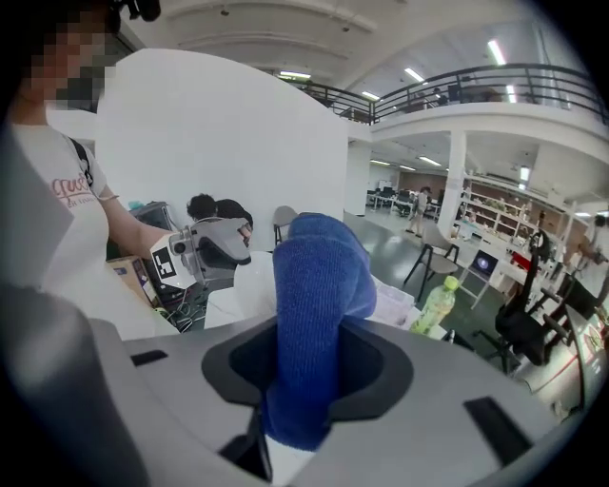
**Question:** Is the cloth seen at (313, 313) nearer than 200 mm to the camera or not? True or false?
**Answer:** true

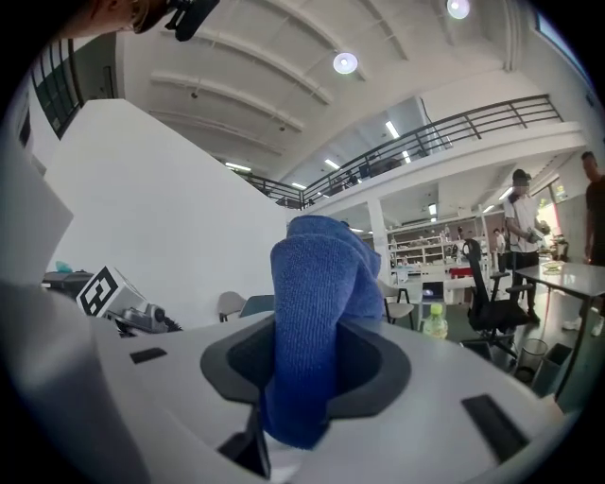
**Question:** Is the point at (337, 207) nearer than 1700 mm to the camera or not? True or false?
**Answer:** false

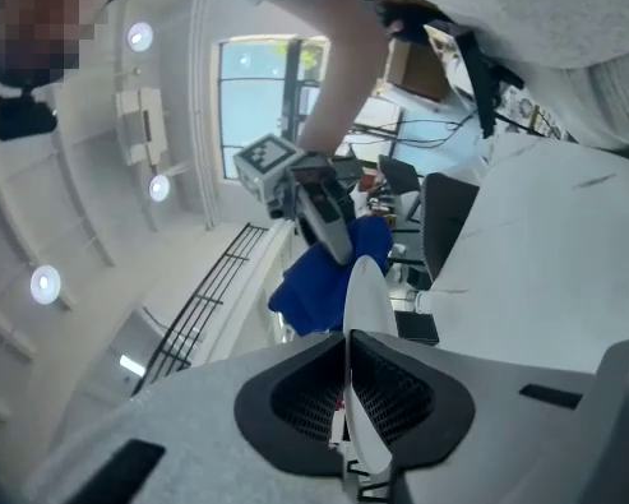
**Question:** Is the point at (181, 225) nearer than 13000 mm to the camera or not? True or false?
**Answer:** true

